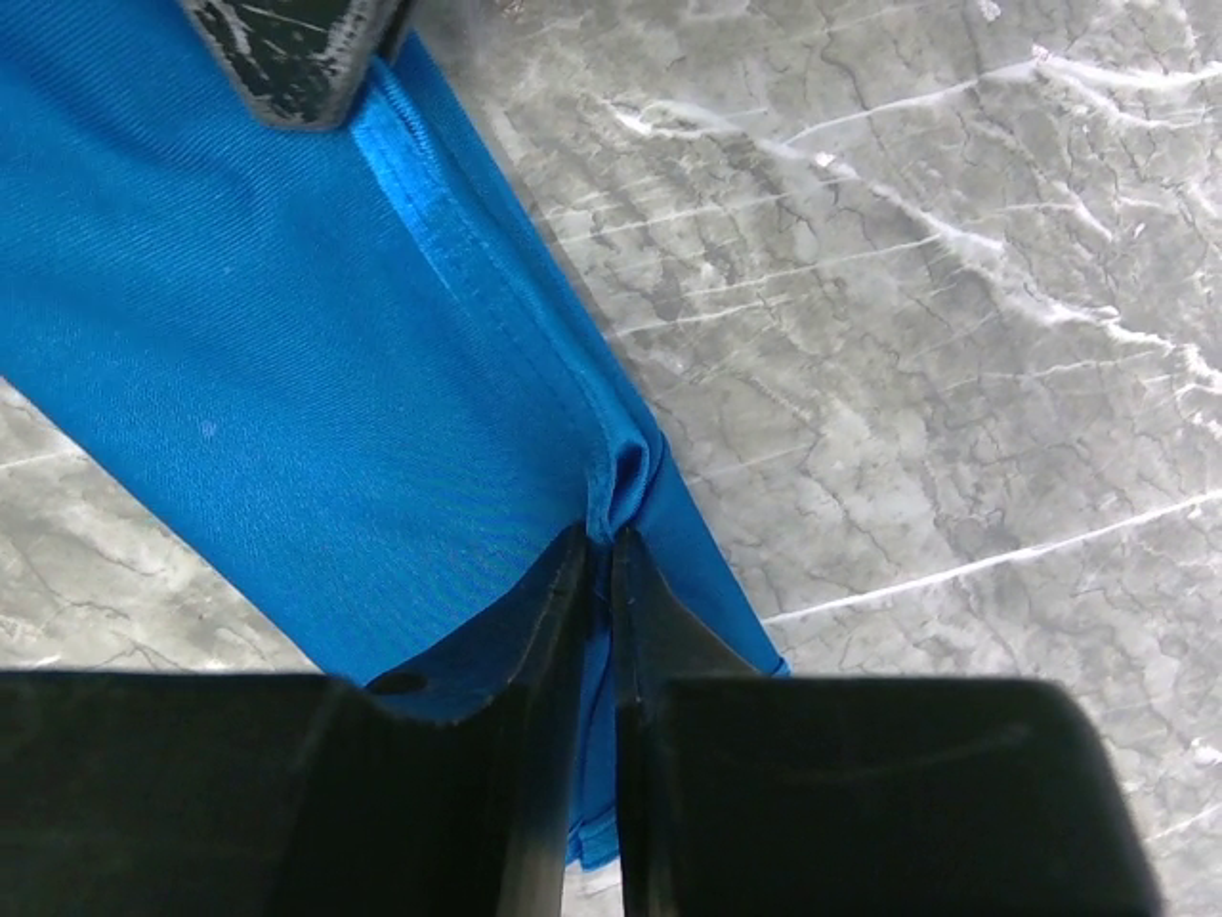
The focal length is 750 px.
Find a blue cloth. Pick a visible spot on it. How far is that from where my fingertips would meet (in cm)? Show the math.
Where the fingertips would meet: at (598, 548), depth ≈ 14.9 cm
Blue cloth: at (319, 342), depth ≈ 13.1 cm
Ahead = object depth - fingertip depth = 13.1 - 14.9 = -1.8 cm
Right of the fingertips ≈ -4.8 cm
Down from the fingertips ≈ -3.8 cm
Straight-line distance = √(ahead² + right² + down²) = √((-1.8)² + (-4.8)² + (-3.8)²) = 6.4 cm
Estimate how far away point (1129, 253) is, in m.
0.153
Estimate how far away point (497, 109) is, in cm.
12.5
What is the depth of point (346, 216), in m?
0.124
